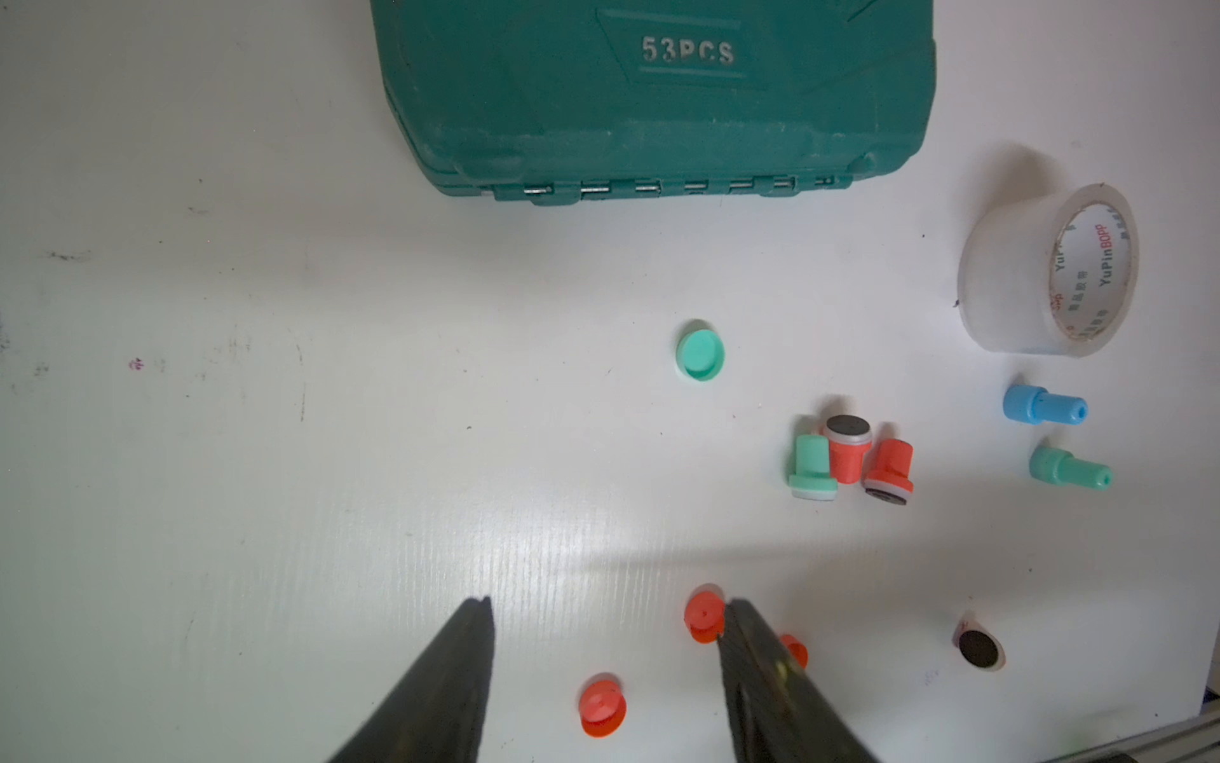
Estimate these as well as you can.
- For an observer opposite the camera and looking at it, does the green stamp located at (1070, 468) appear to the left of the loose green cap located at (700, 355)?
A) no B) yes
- B)
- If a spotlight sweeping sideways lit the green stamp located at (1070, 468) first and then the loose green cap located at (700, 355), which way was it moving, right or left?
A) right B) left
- B)
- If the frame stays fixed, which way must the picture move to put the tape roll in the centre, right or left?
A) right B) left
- B)
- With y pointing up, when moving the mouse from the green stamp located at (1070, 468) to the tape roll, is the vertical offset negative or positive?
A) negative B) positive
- B)
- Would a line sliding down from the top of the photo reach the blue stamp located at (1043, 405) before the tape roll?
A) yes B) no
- B)
